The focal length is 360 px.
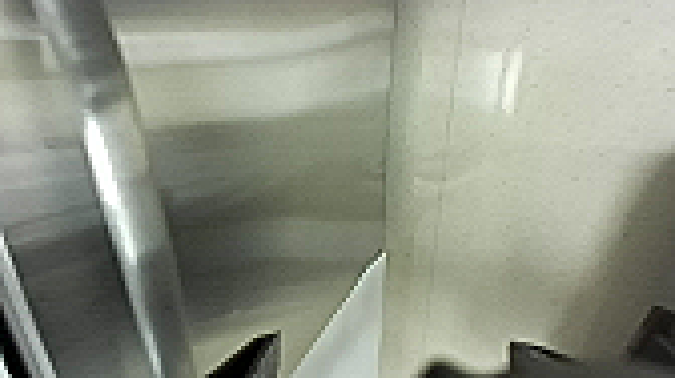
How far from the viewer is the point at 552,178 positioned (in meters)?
0.760

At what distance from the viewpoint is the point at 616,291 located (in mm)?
749

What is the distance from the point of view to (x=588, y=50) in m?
0.662

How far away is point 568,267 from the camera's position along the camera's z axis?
2.598 feet

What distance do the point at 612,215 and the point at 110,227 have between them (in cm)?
84.5

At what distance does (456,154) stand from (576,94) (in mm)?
261

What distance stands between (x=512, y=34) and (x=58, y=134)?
0.777 metres

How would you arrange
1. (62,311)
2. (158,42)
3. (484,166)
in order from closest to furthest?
(62,311), (158,42), (484,166)

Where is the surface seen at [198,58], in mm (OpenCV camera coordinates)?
(-106, -101, 280)

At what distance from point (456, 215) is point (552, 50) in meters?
0.409

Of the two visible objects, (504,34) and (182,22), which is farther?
(504,34)

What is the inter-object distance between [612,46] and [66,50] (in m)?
0.796

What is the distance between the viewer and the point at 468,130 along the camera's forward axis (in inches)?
32.41

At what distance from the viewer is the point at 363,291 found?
930 mm

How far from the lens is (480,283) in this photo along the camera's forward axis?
92.5 centimetres

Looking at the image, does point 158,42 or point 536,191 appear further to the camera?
point 536,191

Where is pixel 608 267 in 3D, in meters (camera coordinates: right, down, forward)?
(0.560, 0.162, 0.745)

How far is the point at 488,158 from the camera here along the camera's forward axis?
0.819 meters

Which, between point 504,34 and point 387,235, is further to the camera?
point 387,235

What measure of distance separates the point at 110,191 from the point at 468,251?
2.839ft

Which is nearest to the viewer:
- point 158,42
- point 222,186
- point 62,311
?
point 62,311

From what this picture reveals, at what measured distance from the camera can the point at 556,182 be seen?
2.489 feet

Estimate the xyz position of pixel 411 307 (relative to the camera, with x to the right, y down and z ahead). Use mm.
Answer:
(225, 357, 1090)
